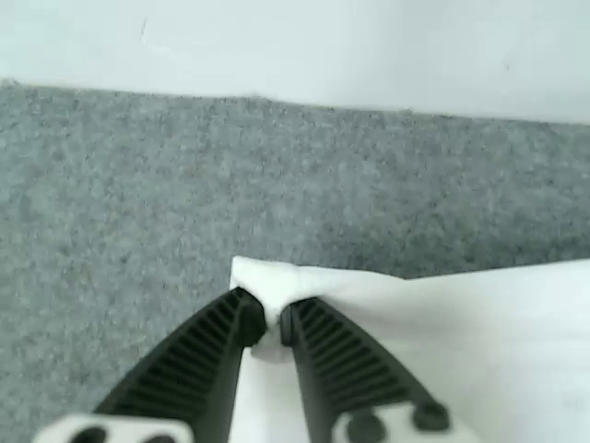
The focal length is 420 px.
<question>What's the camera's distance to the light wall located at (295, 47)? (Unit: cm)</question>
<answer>about 26 centimetres</answer>
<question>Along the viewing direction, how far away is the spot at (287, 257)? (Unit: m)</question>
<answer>about 0.24 metres</answer>
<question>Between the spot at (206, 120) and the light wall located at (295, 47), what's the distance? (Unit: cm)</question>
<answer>about 8 centimetres</answer>
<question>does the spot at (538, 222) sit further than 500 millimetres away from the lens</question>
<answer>no</answer>
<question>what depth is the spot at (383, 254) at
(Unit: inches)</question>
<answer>about 10 inches</answer>
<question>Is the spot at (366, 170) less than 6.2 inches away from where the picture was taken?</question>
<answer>no</answer>
